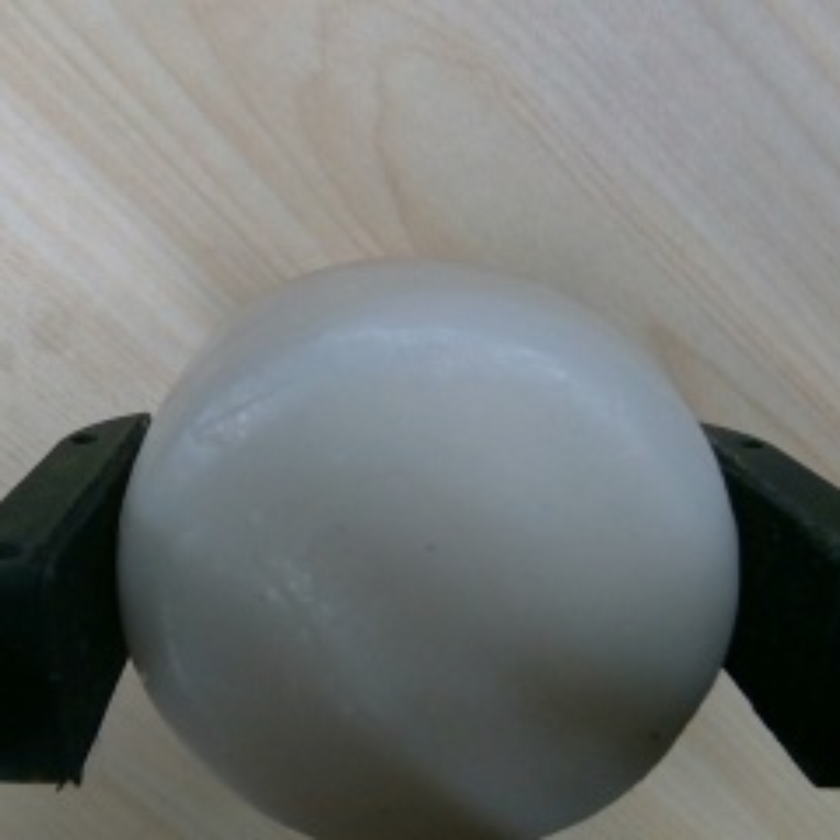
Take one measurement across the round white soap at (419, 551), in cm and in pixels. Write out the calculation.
True size ≈ 6.0 cm
Opposite edges: (120, 551), (736, 551)
Size in the image = 736 − 120 = 616 px
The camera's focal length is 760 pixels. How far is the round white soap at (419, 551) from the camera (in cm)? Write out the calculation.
Distance from the camera = focal length × true size ÷ size in the image = 760 × 6.0 ÷ 616 = 7.4 cm
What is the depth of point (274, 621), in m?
0.072
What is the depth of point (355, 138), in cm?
13.5
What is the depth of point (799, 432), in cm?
14.8
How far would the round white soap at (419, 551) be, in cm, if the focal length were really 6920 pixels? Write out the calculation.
Distance from the camera = focal length × true size ÷ size in the image = 6920 × 6.0 ÷ 616 = 67.4 cm
